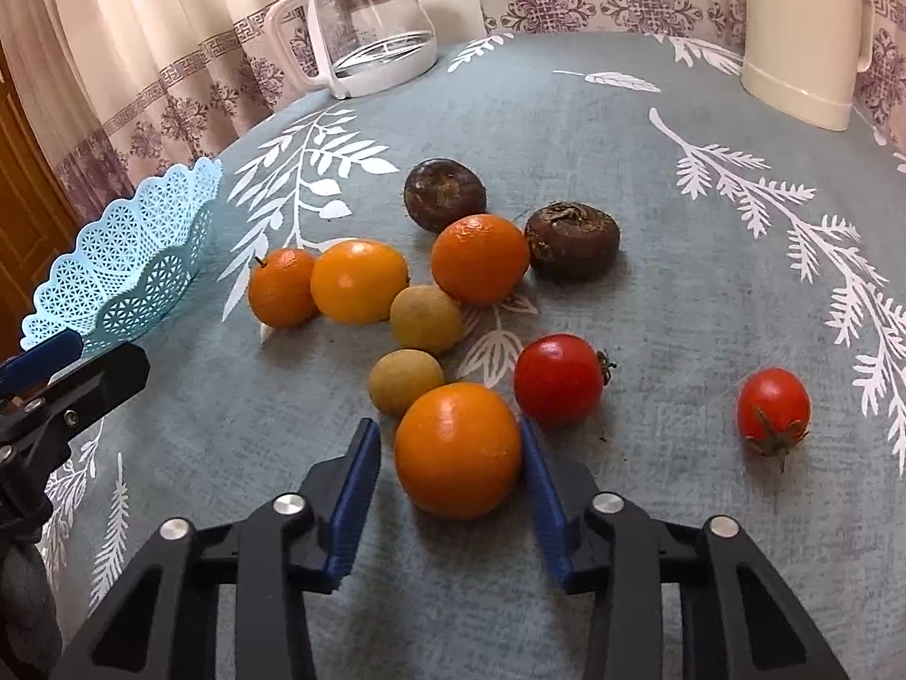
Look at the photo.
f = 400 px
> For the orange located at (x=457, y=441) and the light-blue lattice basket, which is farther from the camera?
Of the orange located at (x=457, y=441) and the light-blue lattice basket, the one with the larger depth is the light-blue lattice basket.
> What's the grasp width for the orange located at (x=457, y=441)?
From the image, the width of the orange located at (x=457, y=441) is estimated at 3.5 cm.
